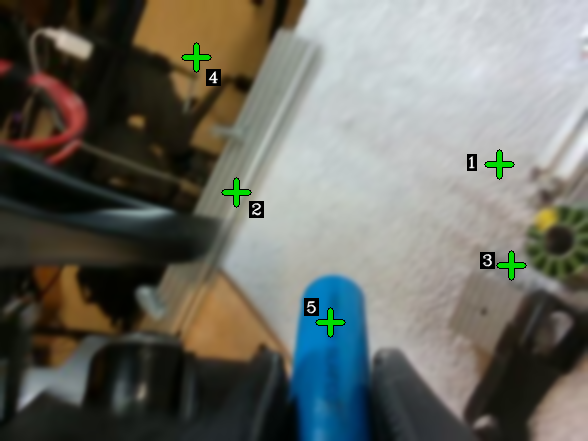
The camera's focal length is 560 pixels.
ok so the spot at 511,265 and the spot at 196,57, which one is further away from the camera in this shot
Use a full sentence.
Depth comparison of the spot at 511,265 and the spot at 196,57: the farther is the spot at 196,57.
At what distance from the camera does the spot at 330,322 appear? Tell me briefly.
The depth at the spot at 330,322 is 122 mm.
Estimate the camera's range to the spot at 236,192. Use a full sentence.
The distance between the lens and the spot at 236,192 is 613 mm.
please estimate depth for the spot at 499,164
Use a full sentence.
The spot at 499,164 has a depth from the camera of 374 mm.
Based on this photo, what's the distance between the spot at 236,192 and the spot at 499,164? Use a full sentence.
The straight-line distance between the spot at 236,192 and the spot at 499,164 is 313 mm.
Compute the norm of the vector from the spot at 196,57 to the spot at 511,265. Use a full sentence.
The real-world distance between the spot at 196,57 and the spot at 511,265 is approximately 1747 mm.
